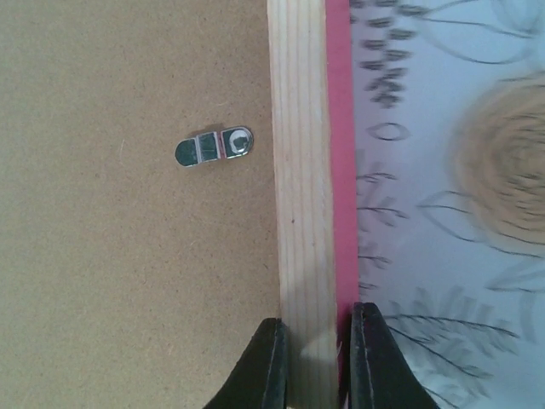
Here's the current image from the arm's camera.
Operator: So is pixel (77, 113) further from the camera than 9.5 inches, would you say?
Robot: No
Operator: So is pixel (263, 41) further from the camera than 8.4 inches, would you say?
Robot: No
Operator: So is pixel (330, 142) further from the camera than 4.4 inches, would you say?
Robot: No
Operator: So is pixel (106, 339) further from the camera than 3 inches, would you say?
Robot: Yes
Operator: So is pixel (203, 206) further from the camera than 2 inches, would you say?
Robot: Yes
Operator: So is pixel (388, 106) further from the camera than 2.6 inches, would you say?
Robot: Yes
